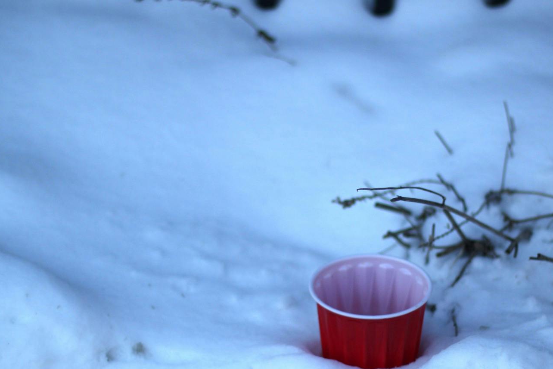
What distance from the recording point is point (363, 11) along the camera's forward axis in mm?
2750

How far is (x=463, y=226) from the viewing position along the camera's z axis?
6.86 feet

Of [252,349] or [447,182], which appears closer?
[252,349]

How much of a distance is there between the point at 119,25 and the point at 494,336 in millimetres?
1633

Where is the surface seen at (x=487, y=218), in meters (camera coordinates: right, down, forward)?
(0.56, 0.09, 2.10)

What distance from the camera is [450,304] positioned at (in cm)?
194

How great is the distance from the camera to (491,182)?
2.17 metres

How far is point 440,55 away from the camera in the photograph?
2547 millimetres

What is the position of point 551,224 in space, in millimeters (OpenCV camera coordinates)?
(722, 106, 2067)

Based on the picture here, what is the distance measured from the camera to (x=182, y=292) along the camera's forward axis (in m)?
1.93

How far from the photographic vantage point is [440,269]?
2.04 m

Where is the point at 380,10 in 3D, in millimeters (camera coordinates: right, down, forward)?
(354, -591, 2730)

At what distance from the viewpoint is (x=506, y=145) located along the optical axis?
88.2 inches

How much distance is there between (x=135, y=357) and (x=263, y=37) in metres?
1.28

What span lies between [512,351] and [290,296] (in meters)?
0.59

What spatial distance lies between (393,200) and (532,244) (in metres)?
0.54

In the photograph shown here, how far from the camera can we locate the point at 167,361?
1.76m

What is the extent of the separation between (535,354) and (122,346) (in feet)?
2.93

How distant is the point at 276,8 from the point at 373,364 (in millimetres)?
1471
